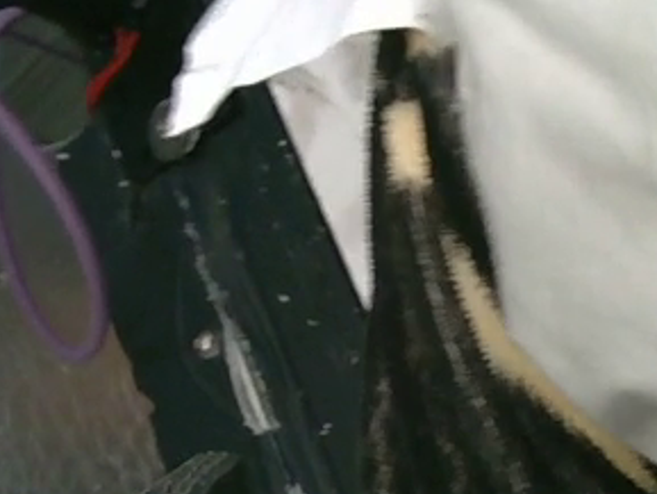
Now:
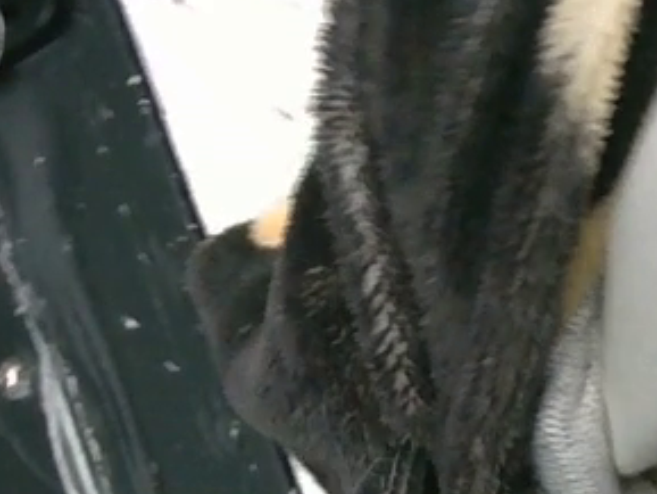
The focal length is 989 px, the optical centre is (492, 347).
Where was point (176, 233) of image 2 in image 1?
[312, 235]
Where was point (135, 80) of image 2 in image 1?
[283, 143]
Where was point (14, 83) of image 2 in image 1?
[204, 155]
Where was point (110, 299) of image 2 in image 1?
[270, 285]
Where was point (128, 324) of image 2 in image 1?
[282, 299]
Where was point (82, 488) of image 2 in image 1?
[253, 411]
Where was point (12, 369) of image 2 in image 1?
[206, 338]
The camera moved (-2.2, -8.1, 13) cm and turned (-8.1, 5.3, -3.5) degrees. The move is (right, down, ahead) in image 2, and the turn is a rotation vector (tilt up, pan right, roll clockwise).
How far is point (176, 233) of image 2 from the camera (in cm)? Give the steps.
Match in image 1: (312, 235)
Lens distortion: small
With the camera's turn undone = (312, 235) rotated by (8.1, -5.3, 3.5) degrees = (221, 72)
Shift in y = 72 − 233 = -161 px
Pixels from centre = 72 − 347 = -275 px
Depth = (focal length × move down − pixels from centre × move ahead) / shift = (989 × (-8.1) − (-275) × 13) / (-161) = (-8010.9 − (-3575)) / (-161) = -4435.9 / (-161) = 27.6 cm
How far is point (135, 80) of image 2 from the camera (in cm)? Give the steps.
Match in image 1: (283, 143)
Lens distortion: small
With the camera's turn undone = (283, 143) rotated by (8.1, -5.3, 3.5) degrees = (192, -32)
Shift in y = -32 − 80 = -112 px
Pixels from centre = -32 − 347 = -379 px
Depth = (focal length × move down − pixels from centre × move ahead) / shift = (989 × (-8.1) − (-379) × 13) / (-112) = (-8010.9 − (-4927)) / (-112) = -3083.9 / (-112) = 27.5 cm
